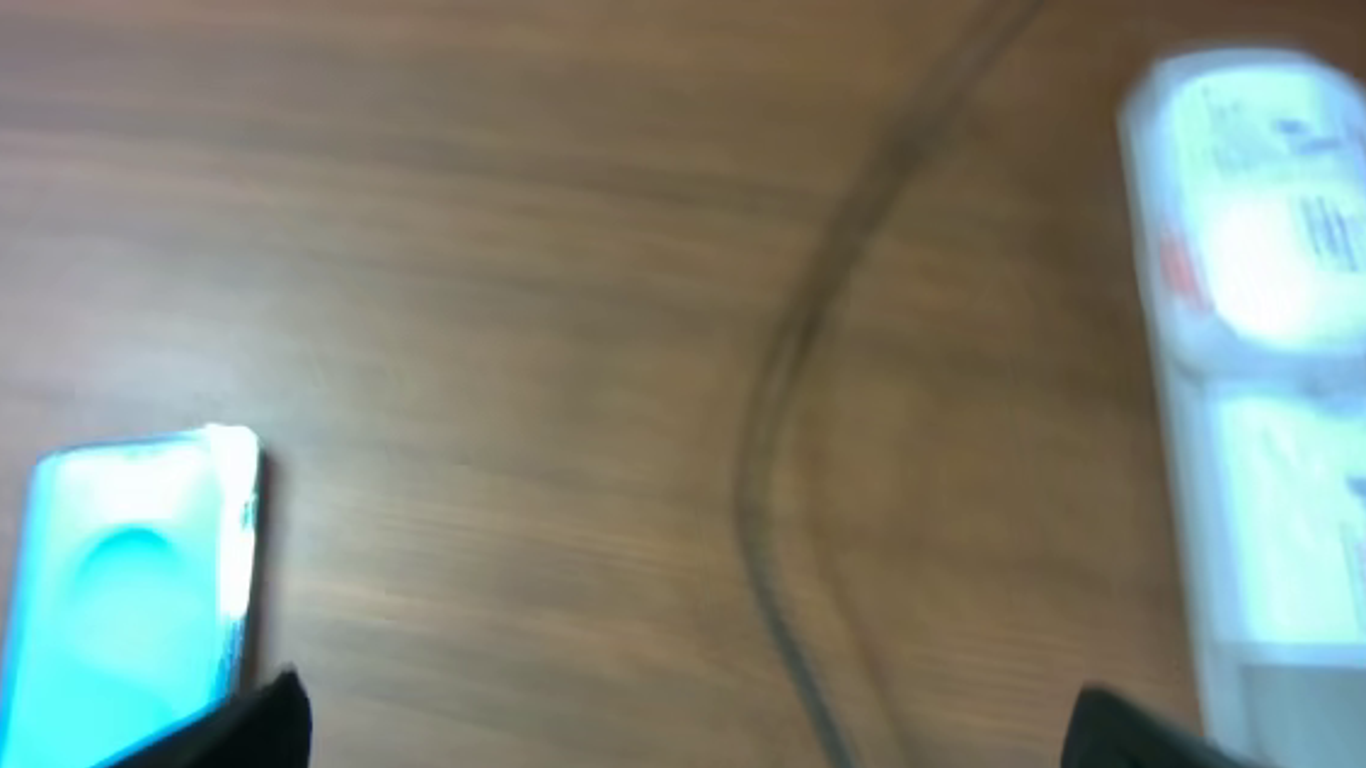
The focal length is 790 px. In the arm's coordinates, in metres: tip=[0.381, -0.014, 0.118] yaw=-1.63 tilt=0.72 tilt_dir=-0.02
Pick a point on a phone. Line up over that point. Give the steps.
Phone: at (127, 621)
Where the gripper would land: (700, 693)
Error right in the image ≈ -0.164 m
Error up in the image ≈ 0.017 m
Image right, in the arm's axes = (cos(yaw), sin(yaw)) = (cos(-1.63), sin(-1.63)) = (-0.059, -0.998)
Image up, in the arm's axes = (-sin(yaw), cos(yaw)) = (0.998, -0.059)
Move = error right × image right + error up × image up = -0.164 × (-0.059, -0.998) + 0.017 × (0.998, -0.059) = (0.027, 0.163) m
Goal = tip + move = (0.381, -0.014) + (0.027, 0.163) = (0.408, 0.149) m
Length of the move = √(0.027² + 0.163²) = 0.165 m
Lined up before the move (within 0.02 m)? 0.165 ≥ 0.02, so no
